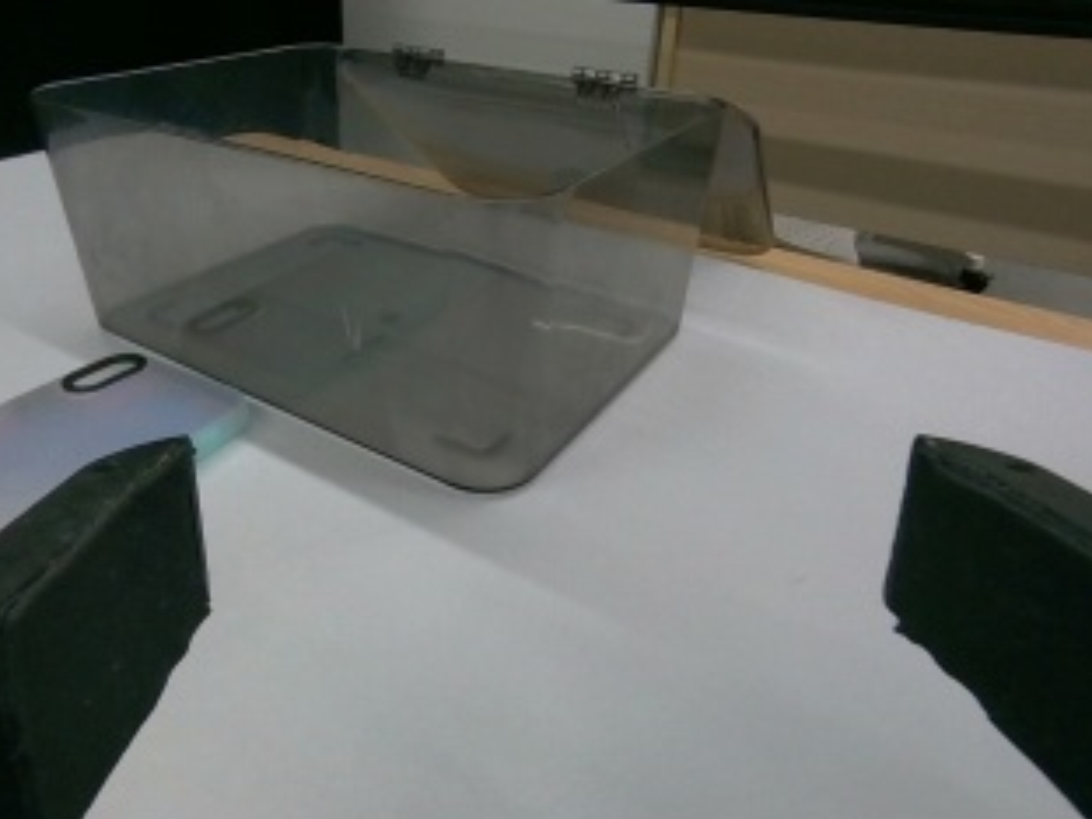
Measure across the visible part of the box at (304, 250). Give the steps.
Real span ≈ 25.5 cm
Edges: (67, 219), (684, 301)
Span in the image = sqrt((684 - 67)^2 + (301 - 219)^2) = 622 px
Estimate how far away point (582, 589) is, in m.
0.217
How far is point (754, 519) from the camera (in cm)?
24.3
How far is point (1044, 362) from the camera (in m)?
0.331
